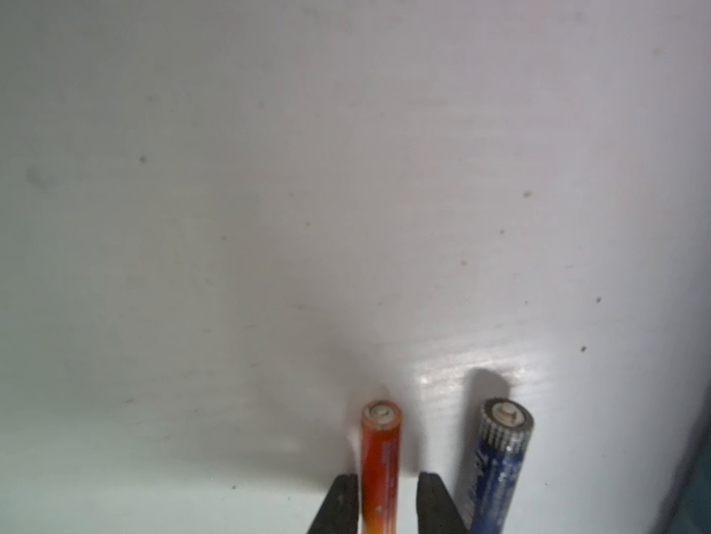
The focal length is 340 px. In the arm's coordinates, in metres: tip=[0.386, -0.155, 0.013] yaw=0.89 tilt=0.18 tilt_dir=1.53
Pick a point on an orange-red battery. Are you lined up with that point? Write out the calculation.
Orange-red battery: at (380, 472)
Where the gripper would land: (392, 490)
Gap right in the image: about -0.003 m
Gap up in the image: about 0.012 m
Image right, in the arm's axes = (cos(yaw), sin(yaw)) = (cos(0.89), sin(0.89)) = (0.629, 0.777)
Image up, in the arm's axes = (-sin(yaw), cos(yaw)) = (-0.777, 0.629)
Move = gap right * image right + gap up * image up = -0.003 * (0.629, 0.777) + 0.012 * (-0.777, 0.629) = (-0.011, 0.005) m
Goal = tip + move = (0.386, -0.155) + (-0.011, 0.005) = (0.375, -0.150) m
Distance to move = sqrt((-0.011)^2 + 0.005^2) = 0.012 m
Lined up (within 0.02 m)? 0.012 < 0.02, so yes
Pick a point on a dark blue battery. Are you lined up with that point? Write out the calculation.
Dark blue battery: at (498, 472)
Where the gripper would land: (392, 490)
Gap right in the image: about 0.027 m
Gap up in the image: about 0.010 m
Image right, in the arm's axes = (cos(yaw), sin(yaw)) = (cos(0.89), sin(0.89)) = (0.629, 0.777)
Image up, in the arm's axes = (-sin(yaw), cos(yaw)) = (-0.777, 0.629)
Move = gap right * image right + gap up * image up = 0.027 * (0.629, 0.777) + 0.010 * (-0.777, 0.629) = (0.009, 0.027) m
Goal = tip + move = (0.386, -0.155) + (0.009, 0.027) = (0.395, -0.128) m
Distance to move = sqrt(0.009^2 + 0.027^2) = 0.028 m
Lined up (within 0.02 m)? 0.028 >= 0.02, so no
